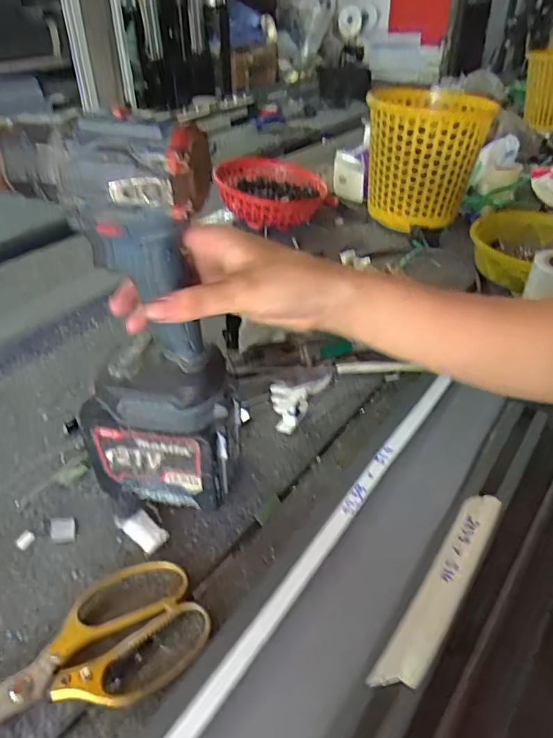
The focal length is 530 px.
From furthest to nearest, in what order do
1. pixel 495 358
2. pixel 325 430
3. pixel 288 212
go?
pixel 288 212
pixel 325 430
pixel 495 358

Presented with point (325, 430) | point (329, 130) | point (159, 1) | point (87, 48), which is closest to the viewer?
point (325, 430)

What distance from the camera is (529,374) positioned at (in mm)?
397

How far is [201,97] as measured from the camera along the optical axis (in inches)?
88.26

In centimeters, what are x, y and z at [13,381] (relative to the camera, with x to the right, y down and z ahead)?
(-29.0, 1.4, 58.5)

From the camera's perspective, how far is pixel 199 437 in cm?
38.4

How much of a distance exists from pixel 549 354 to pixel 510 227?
52.2 centimetres

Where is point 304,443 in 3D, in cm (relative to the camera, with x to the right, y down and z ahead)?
(2.6, 7.0, 49.9)

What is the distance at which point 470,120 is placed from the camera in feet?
2.630

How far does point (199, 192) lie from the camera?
0.972 feet

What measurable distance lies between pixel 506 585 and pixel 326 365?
0.287 meters

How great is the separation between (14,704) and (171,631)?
9.5cm

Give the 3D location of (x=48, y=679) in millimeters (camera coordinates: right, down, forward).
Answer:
(-138, 188, 321)

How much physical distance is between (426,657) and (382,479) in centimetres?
13.9

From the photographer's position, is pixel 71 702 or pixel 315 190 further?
pixel 315 190

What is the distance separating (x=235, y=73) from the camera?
94.90 inches

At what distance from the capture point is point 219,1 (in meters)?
2.178

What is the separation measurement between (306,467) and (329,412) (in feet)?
0.244

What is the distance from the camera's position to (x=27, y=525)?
42.6 centimetres

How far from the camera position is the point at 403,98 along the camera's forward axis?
95.0 centimetres

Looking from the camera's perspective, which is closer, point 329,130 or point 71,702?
point 71,702

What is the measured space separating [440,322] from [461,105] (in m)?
0.756

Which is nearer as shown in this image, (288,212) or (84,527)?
(84,527)
